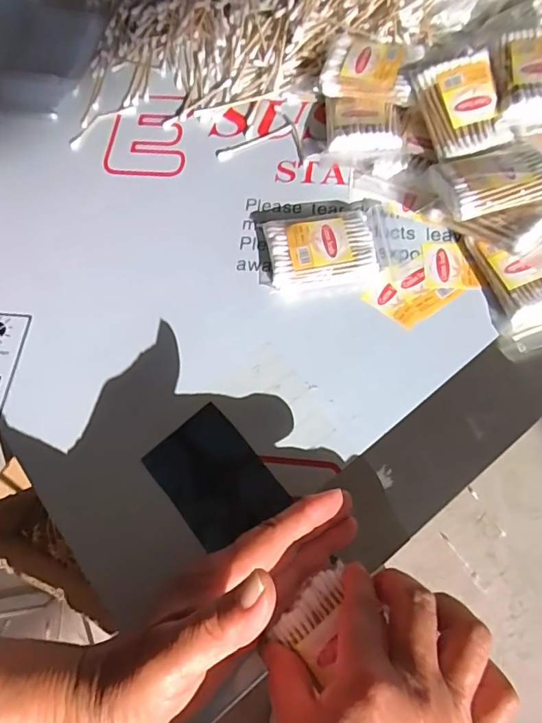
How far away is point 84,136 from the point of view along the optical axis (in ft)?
1.402

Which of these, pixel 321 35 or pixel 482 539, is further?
pixel 482 539

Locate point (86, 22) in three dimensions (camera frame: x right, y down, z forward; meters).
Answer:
(-0.180, -0.331, 0.479)

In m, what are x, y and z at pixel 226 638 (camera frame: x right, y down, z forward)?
(-0.018, 0.110, 0.195)

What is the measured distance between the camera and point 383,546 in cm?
29.5

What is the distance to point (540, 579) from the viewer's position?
2.253ft

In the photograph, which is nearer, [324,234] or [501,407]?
[501,407]

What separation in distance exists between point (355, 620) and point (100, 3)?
580 millimetres

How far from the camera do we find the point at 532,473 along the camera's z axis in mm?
757

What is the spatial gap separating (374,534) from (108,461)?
17.6 centimetres

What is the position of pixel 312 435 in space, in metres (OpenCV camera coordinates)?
(0.027, 0.048, 0.322)

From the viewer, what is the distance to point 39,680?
0.212 metres

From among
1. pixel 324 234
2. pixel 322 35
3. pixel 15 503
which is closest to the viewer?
pixel 324 234

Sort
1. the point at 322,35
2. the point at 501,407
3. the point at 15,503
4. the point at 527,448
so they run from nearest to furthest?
the point at 501,407 → the point at 322,35 → the point at 15,503 → the point at 527,448

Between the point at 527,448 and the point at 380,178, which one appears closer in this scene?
the point at 380,178

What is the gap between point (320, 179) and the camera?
0.401 m

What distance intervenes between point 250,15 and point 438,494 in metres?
0.427

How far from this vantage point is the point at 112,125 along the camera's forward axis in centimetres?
43.4

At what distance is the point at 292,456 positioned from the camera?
319 mm

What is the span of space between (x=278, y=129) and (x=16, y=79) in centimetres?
24.5

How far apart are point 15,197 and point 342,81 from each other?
0.299 meters

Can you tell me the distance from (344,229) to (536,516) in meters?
0.599

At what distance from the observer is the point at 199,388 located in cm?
33.8
